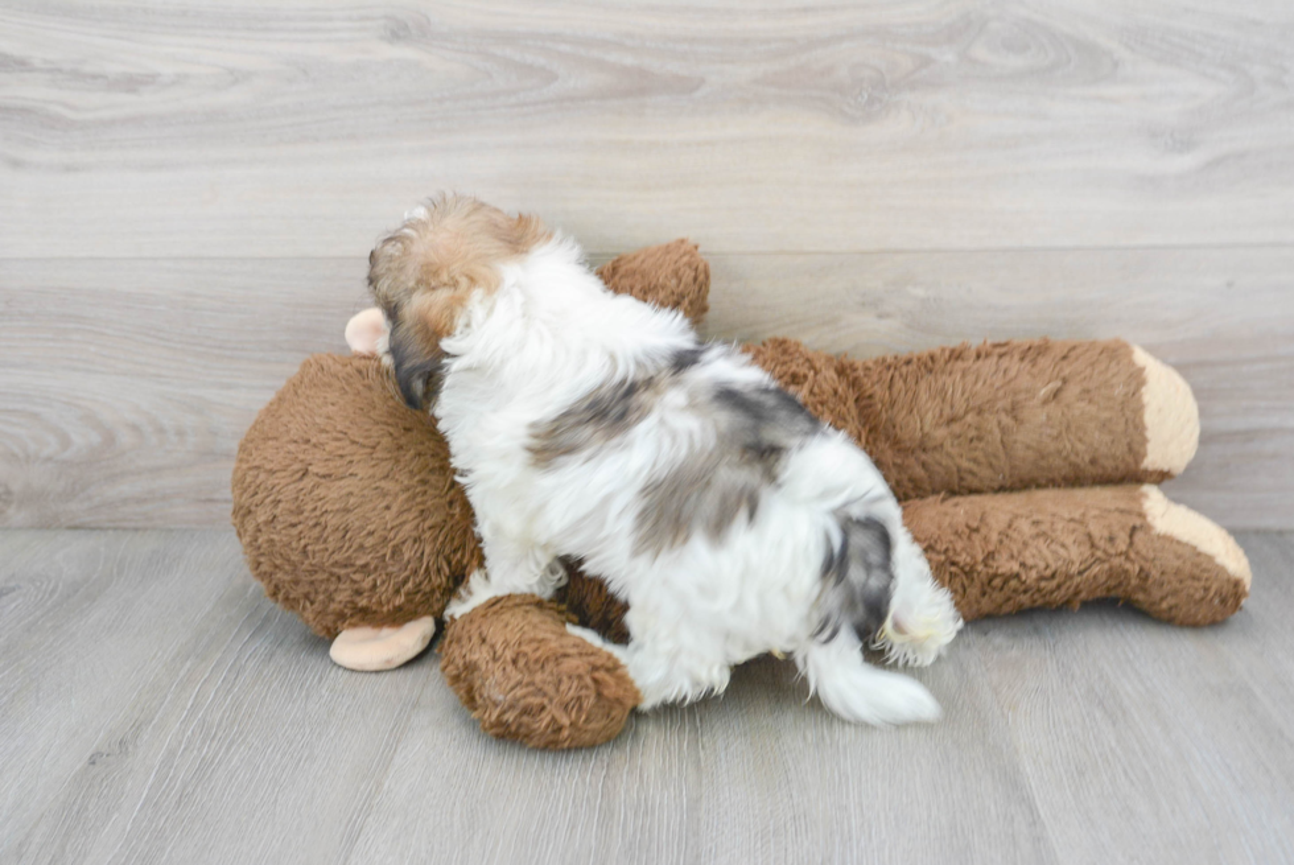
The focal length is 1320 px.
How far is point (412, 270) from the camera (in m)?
0.600
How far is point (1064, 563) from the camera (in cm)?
65.0
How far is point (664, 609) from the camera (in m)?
0.582
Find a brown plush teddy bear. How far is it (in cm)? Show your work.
Pixel: (930, 423)
Endpoints: (248, 542), (1191, 454)
Apparent size = √((1191 − 248)² + (542 − 454)²) = 947 px
Actual size ≈ 47.2 cm
Depth = focal length × actual size / apparent size = 1320 × 47.2 / 947 = 65.8 cm
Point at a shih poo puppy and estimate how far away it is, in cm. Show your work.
Pixel: (650, 469)
Endpoints: (376, 247), (935, 703)
Apparent size = √((935 − 376)² + (703 − 247)²) = 721 px
Actual size ≈ 32.2 cm
Depth = focal length × actual size / apparent size = 1320 × 32.2 / 721 = 59.0 cm
